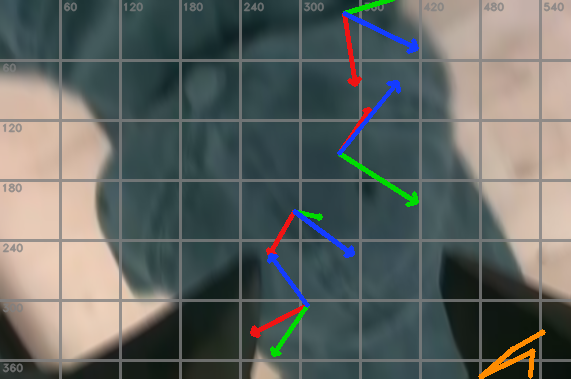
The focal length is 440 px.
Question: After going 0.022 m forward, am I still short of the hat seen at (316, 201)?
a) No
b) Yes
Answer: b) Yes

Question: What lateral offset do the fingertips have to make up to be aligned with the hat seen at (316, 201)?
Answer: 0.006 m left

